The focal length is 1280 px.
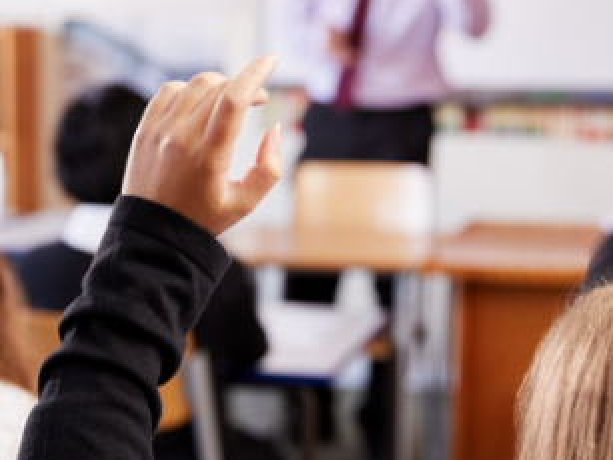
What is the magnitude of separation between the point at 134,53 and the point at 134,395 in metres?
4.44

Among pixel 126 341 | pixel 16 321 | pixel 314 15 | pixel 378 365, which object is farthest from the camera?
pixel 314 15

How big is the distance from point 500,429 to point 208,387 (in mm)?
1147

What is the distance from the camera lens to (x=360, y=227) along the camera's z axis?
3.90 m

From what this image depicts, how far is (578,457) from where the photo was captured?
578 millimetres

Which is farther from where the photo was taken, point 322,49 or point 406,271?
point 322,49

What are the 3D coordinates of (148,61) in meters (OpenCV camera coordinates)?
(-0.62, -0.66, 4.98)

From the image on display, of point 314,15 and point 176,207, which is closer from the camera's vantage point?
point 176,207

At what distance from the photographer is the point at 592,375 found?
0.58 m

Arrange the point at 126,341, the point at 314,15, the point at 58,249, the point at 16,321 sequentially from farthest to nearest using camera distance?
the point at 314,15 > the point at 58,249 > the point at 16,321 > the point at 126,341

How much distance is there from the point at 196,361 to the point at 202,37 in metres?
2.79

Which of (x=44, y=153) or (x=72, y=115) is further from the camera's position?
(x=44, y=153)

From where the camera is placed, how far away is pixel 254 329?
2484 mm

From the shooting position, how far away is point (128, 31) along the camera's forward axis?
4978 mm

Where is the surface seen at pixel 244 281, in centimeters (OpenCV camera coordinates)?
(-12, 10, 257)

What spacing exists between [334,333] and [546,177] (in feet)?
6.77

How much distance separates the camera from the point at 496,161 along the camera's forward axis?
4.83 m

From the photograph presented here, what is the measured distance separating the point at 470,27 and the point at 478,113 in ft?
1.33

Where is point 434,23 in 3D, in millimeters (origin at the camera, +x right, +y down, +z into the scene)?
(455, -741, 4664)

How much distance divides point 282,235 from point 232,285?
122 centimetres

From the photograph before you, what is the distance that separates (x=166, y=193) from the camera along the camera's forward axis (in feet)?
2.11

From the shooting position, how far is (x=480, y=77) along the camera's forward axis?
481 centimetres

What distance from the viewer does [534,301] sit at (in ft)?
10.6
